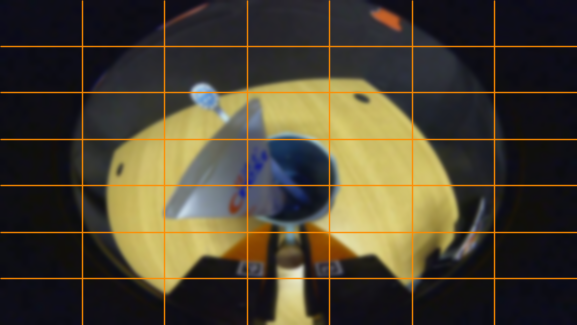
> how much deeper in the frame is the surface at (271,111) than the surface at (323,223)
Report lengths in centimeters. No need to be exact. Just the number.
12
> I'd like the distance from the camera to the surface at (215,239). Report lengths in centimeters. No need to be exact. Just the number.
20
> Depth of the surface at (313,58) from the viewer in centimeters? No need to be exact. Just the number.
28
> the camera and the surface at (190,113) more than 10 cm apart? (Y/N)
Y
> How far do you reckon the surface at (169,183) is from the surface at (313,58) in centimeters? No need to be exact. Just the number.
52
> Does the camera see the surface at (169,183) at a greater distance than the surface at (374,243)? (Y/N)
Y
